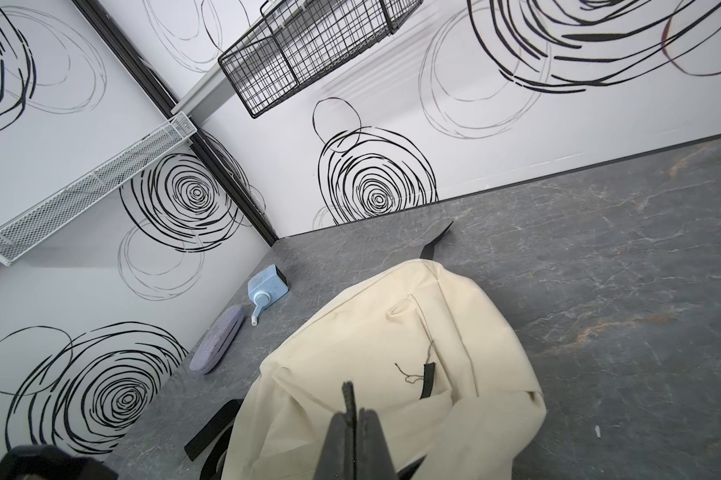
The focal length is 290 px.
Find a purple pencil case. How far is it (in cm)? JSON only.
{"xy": [218, 339], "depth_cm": 61.1}
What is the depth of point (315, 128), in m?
0.69
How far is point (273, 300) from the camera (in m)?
0.67
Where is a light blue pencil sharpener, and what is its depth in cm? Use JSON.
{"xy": [267, 285], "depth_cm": 64.9}
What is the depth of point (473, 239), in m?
0.48
